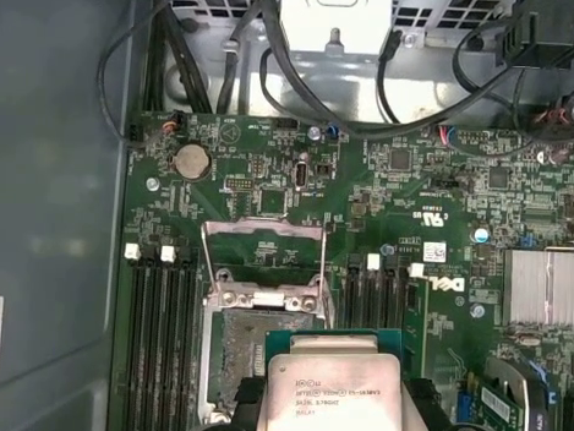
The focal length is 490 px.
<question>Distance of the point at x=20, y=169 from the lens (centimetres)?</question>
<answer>Roughly 18.8 centimetres.</answer>
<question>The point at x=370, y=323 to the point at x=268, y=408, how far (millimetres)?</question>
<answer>133 millimetres or so.</answer>
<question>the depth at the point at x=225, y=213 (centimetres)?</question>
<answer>I'd estimate 28.9 centimetres.</answer>
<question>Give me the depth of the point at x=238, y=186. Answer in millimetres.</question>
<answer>The point at x=238, y=186 sits about 289 millimetres away.</answer>
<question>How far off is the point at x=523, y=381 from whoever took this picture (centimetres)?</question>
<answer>It's about 21.1 centimetres away.</answer>
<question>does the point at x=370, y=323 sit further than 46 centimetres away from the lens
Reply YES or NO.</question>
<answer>NO</answer>
